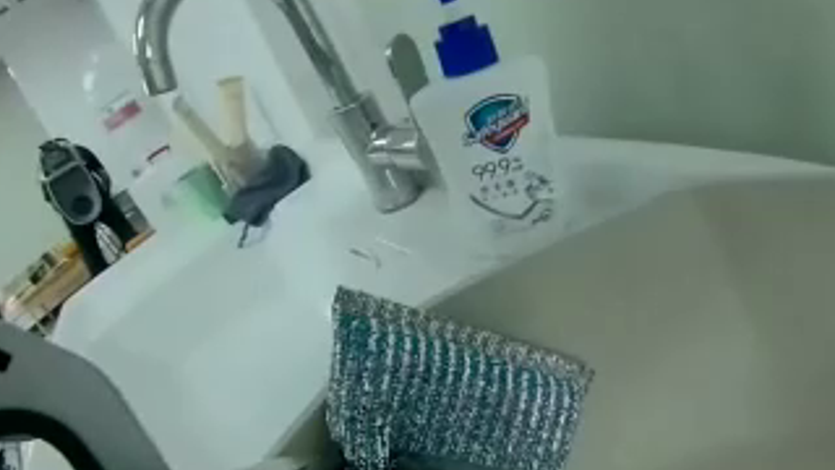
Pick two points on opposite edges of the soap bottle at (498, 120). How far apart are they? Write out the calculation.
Actual span ≈ 6.9 cm
Opposite edges: (432, 151), (549, 98)
Span in pixels = √((549 − 432)² + (151 − 98)²) = 128 px
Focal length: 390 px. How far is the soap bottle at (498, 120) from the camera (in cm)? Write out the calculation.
Depth = focal length × actual span / span in pixels = 390 × 6.9 / 128 = 21.0 cm
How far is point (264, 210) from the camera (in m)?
0.580
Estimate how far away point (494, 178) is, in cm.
21.2
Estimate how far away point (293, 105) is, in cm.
55.6
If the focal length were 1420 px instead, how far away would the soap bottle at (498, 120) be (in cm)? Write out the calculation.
Depth = focal length × actual span / span in pixels = 1420 × 6.9 / 128 = 76.5 cm
